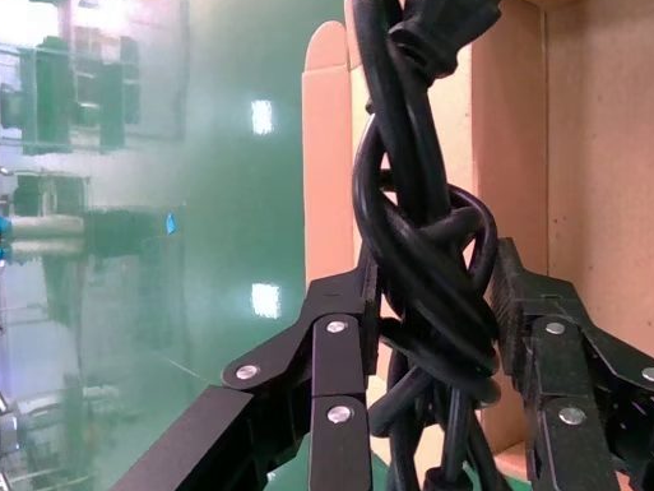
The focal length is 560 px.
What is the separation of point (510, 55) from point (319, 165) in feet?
0.572

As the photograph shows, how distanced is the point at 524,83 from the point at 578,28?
0.123 feet

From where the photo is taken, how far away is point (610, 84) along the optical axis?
0.249m

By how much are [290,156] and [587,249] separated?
0.954ft

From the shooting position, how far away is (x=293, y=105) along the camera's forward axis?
18.92 inches

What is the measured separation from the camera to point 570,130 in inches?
10.42

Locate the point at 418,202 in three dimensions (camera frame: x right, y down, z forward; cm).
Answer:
(2.4, -1.1, 14.1)

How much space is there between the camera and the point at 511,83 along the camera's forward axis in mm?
264

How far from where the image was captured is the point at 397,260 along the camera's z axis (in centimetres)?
13.6

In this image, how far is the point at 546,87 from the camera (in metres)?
0.272

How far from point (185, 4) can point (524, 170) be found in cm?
48.7

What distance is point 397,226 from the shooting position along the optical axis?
13.7 centimetres

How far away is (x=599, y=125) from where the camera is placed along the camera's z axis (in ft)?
0.833

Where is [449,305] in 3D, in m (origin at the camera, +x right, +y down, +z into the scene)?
(0.031, 0.015, 0.136)

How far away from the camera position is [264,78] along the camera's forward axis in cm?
51.2

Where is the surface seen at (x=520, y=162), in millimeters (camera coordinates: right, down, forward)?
(97, -42, 267)
